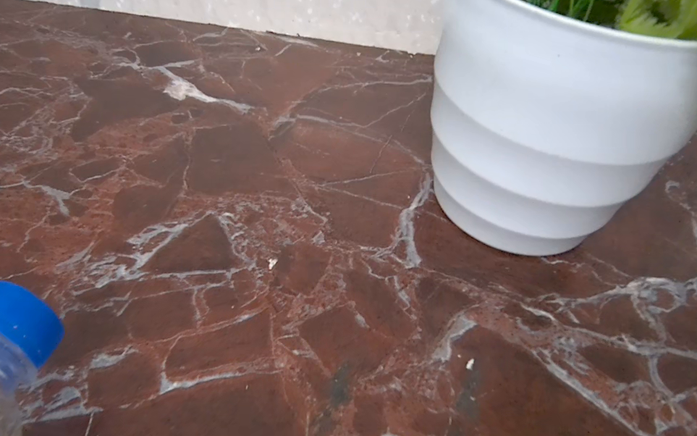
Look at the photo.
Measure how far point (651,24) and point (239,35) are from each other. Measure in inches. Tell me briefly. Point (239,35) lies at a distance from point (651,24) of about 12.1 inches.
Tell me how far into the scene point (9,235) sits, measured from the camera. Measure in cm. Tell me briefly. Point (9,235) sits 23.4 centimetres from the camera.
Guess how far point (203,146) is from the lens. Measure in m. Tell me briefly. The z-distance from the camera to point (203,146) is 0.300 metres.
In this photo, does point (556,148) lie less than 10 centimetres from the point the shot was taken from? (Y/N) N.
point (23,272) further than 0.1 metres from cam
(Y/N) Y.
